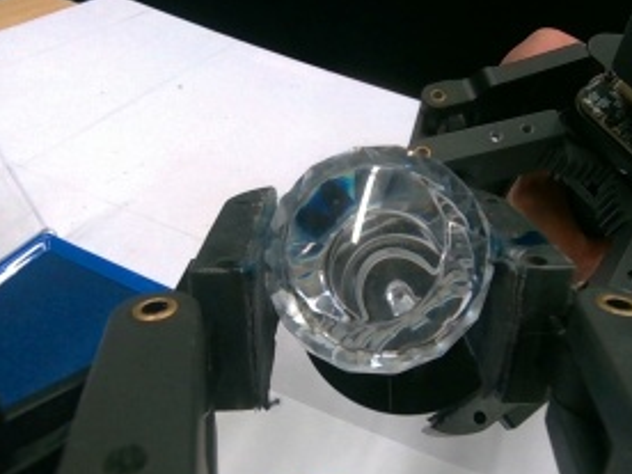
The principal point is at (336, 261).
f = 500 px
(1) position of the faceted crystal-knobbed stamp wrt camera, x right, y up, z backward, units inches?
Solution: 0.3, 0.0, -3.3
